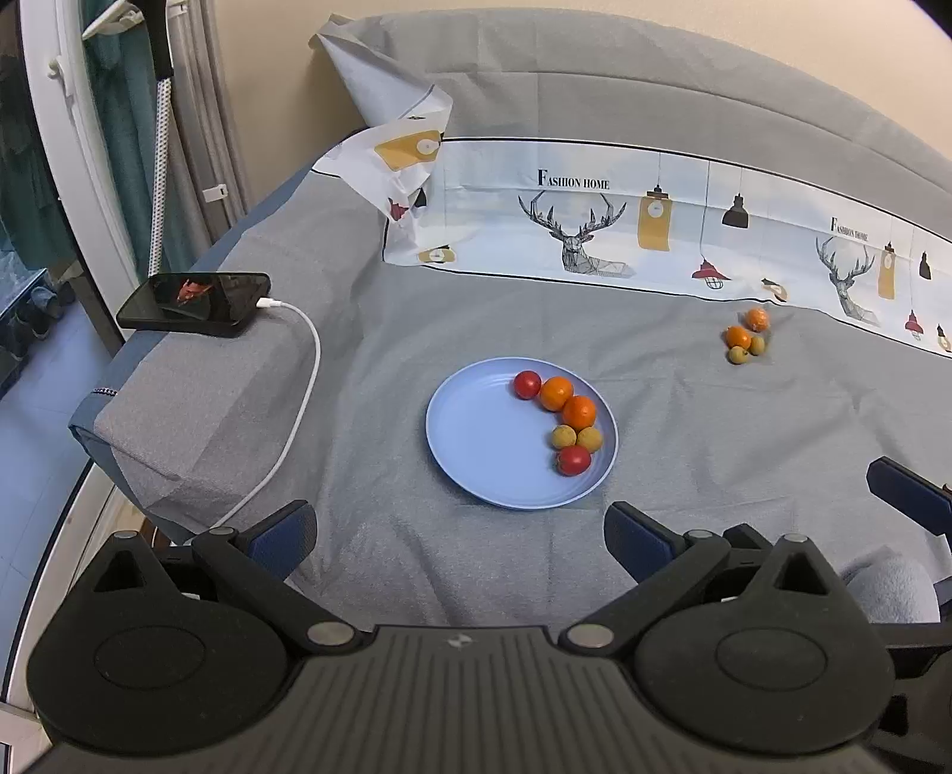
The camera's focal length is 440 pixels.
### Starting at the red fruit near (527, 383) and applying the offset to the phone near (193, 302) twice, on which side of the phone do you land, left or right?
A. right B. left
B

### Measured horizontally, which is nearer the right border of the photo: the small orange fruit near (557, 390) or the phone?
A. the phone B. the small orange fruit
B

